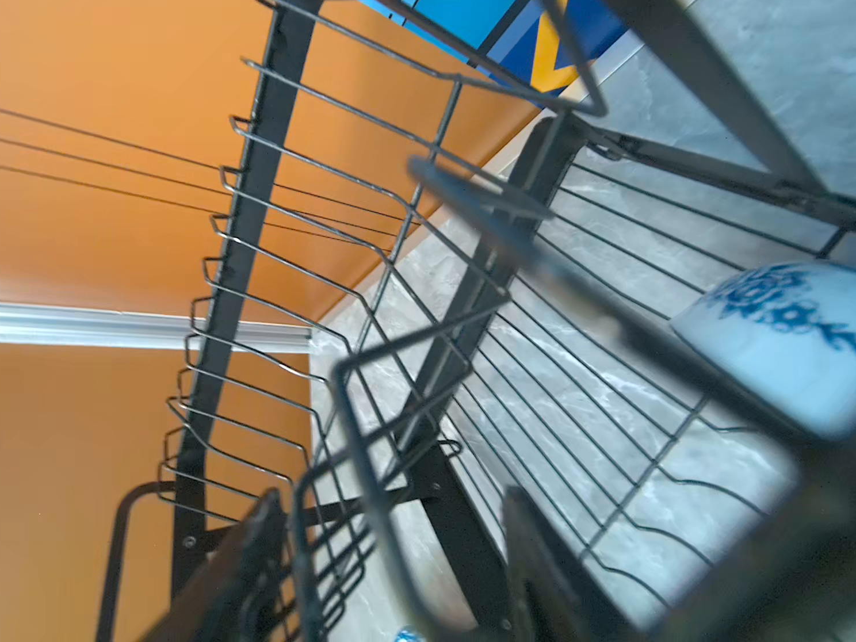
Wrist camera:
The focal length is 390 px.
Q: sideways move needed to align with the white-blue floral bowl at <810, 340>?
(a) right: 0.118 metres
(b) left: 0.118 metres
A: (a)
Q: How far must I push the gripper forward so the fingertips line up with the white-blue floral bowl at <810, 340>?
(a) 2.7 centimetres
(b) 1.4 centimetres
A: (a)
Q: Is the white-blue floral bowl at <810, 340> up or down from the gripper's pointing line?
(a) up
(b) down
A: (a)
